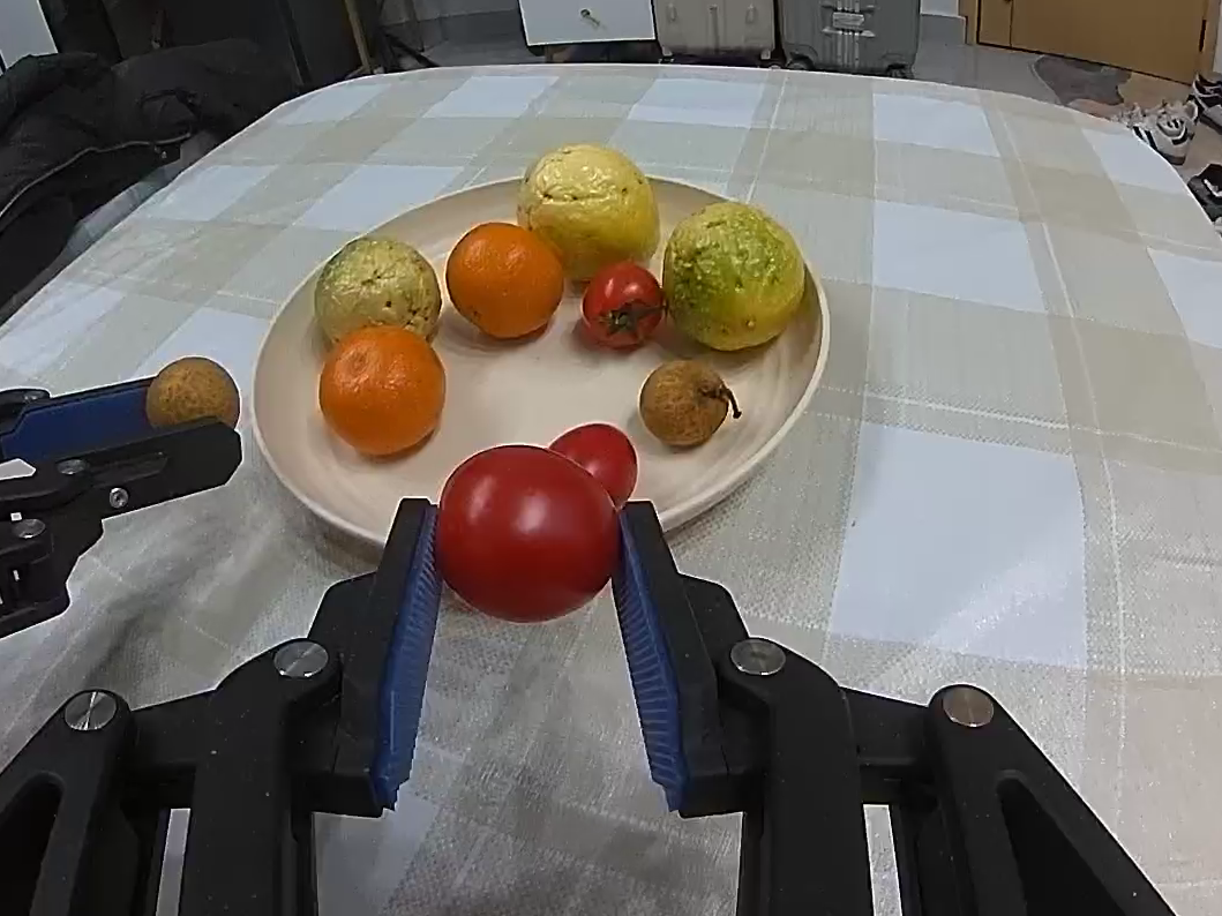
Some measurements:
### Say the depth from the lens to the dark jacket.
25.1 inches

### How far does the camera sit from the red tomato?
4.1 inches

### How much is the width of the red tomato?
1.2 inches

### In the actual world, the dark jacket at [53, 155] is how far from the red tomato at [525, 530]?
31.0 inches

